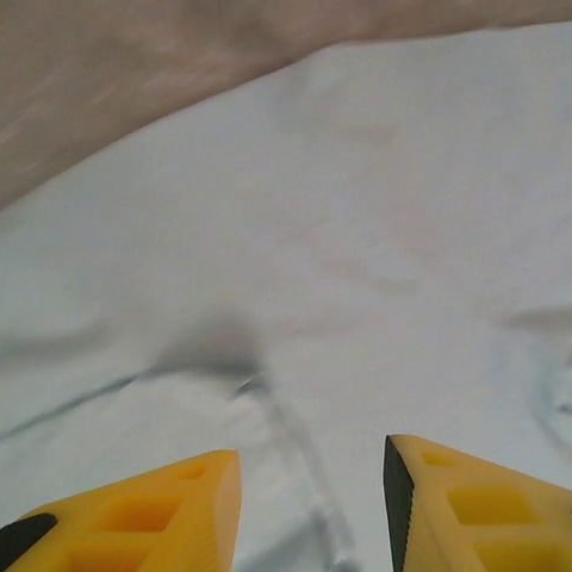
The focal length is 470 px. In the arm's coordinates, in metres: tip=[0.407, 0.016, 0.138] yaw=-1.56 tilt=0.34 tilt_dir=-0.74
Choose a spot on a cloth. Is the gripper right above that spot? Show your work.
Cloth: at (445, 225)
Going straight down, the gripper lands at: (249, 309)
Offset right in the image ≈ 0.094 m
Offset up in the image ≈ 0.035 m
Image right, in the arm's axes = (cos(yaw), sin(yaw)) = (cos(-1.56), sin(-1.56)) = (0.011, -1.000)
Image up, in the arm's axes = (-sin(yaw), cos(yaw)) = (1.000, 0.011)
Move = offset right × image right + offset up × image up = 0.094 × (0.011, -1.000) + 0.035 × (1.000, 0.011) = (0.036, -0.094) m
Target = tip + move = (0.407, 0.016) + (0.036, -0.094) = (0.443, -0.078) m
Distance to move = √(0.036² + (-0.094)²) = 0.101 m
Lined up (within 0.02 m)? 0.101 ≥ 0.02, so no
